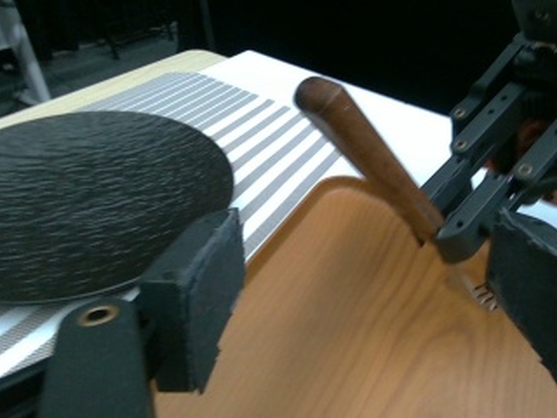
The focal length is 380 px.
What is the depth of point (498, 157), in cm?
20.2
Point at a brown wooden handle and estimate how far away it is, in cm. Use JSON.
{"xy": [326, 103], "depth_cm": 9.7}
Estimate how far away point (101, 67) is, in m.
1.849
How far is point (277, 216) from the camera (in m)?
0.314
